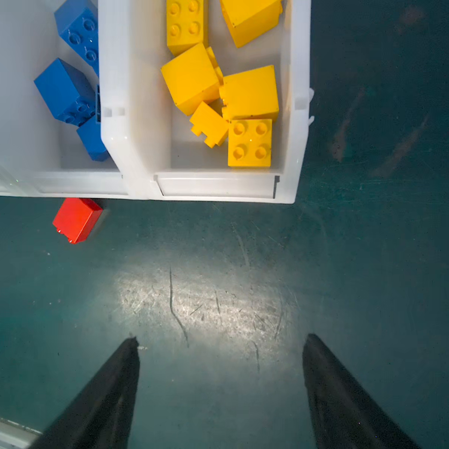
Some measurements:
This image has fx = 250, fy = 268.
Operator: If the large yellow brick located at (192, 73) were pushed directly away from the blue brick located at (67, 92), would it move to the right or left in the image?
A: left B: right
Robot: B
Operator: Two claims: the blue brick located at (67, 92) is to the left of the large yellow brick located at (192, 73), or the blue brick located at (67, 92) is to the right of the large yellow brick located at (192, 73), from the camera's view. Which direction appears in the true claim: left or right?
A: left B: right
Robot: A
